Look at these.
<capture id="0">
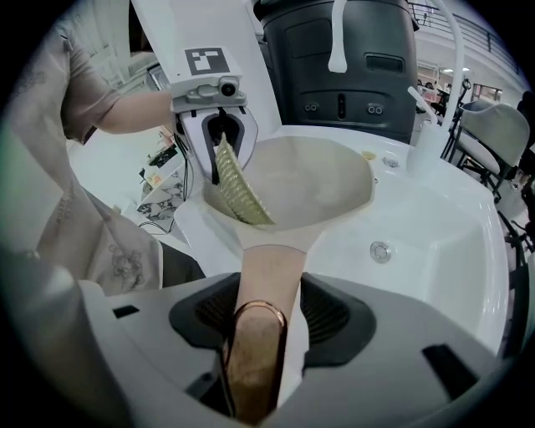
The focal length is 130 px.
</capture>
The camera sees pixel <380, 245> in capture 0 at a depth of 0.156 m.
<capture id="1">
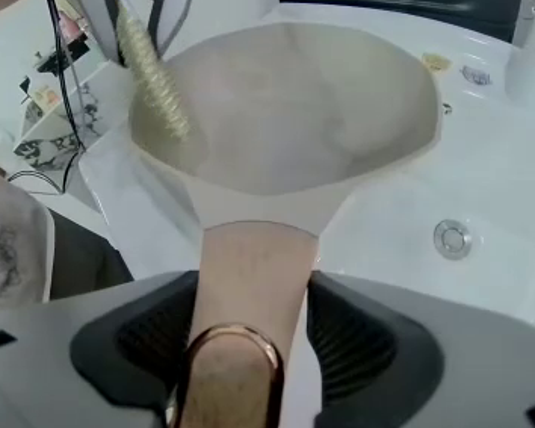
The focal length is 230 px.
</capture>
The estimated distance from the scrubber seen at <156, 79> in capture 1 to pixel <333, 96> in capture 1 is 0.236 m.
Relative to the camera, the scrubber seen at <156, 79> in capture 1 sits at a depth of 0.105 m.
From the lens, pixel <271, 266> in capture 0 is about 0.104 m away.
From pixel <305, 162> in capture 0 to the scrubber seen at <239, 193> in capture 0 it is 0.248 m.
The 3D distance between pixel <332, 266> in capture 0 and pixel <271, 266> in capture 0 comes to 0.113 m.
